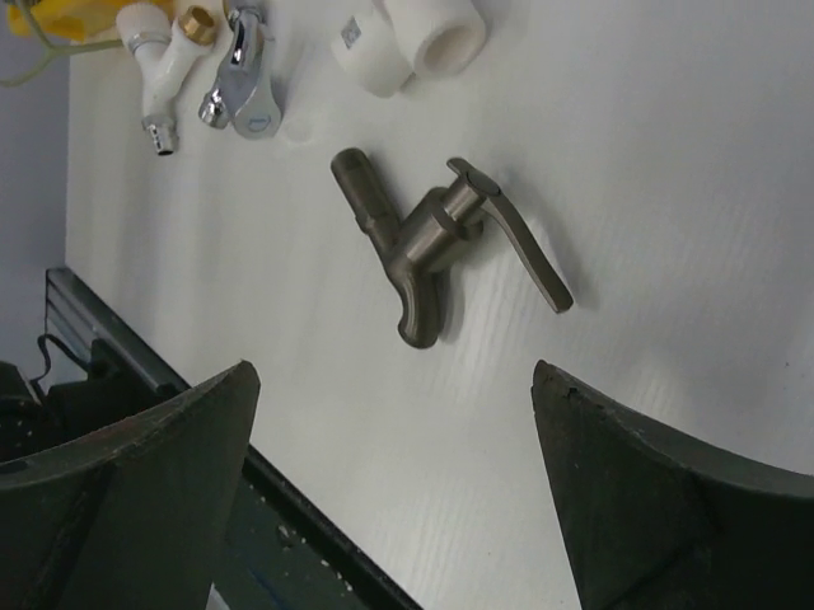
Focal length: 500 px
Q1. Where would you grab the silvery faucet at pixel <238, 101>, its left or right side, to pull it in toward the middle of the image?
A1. Right

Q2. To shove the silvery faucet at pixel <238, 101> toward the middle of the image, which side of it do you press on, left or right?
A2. Left

